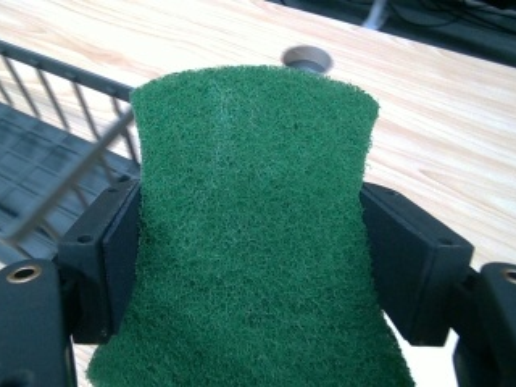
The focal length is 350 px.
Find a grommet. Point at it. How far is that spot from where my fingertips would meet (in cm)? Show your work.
Where the fingertips would meet: pixel (246, 213), depth ~ 11.2 cm
Grommet: pixel (307, 55), depth ~ 36.0 cm
Ahead = object depth - fingertip depth = 36.0 - 11.2 = 24.8 cm
Right of the fingertips ~ 8.2 cm
Down from the fingertips ~ -14.8 cm
Straight-line distance = sqrt(ahead**2 + right**2 + down**2) = sqrt(24.8**2 + 8.2**2 + (-14.8)**2) = 30.0 cm
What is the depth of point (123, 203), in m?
0.082
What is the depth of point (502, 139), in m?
0.289
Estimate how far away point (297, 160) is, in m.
0.084
